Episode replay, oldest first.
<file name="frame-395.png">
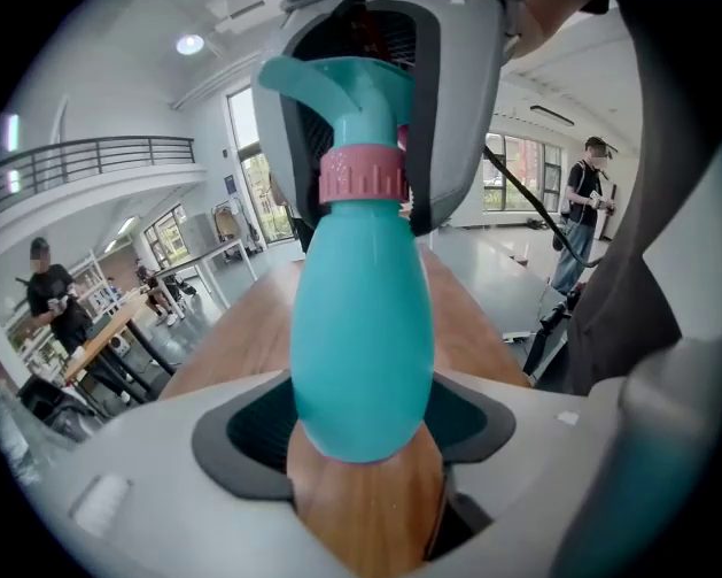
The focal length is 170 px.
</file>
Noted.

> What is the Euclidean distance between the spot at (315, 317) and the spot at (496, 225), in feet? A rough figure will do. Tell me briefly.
Roughly 16 feet.
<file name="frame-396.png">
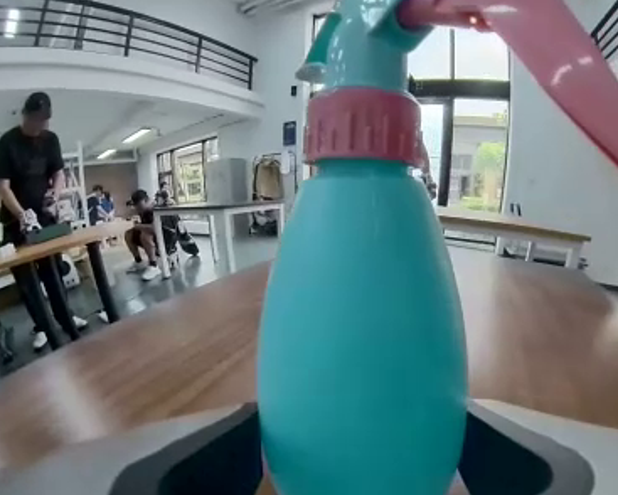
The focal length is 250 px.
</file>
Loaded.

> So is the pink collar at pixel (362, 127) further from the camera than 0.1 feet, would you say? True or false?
true
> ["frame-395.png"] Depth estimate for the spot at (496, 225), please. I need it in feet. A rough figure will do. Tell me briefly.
Estimated at 11 feet.
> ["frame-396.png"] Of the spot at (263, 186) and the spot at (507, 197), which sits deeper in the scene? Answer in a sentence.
The spot at (263, 186) is the more distant one.
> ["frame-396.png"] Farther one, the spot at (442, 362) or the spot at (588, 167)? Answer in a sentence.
It would be the spot at (588, 167).
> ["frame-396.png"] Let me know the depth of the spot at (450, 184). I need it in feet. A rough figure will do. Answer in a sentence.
I'd estimate 12 feet.
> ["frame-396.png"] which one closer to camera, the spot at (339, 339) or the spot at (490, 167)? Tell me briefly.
Should be the spot at (339, 339).
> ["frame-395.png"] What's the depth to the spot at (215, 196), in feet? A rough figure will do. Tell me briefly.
Roughly 11 feet from the viewpoint.
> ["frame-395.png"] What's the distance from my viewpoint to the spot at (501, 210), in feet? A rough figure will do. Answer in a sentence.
It's 11 feet away.
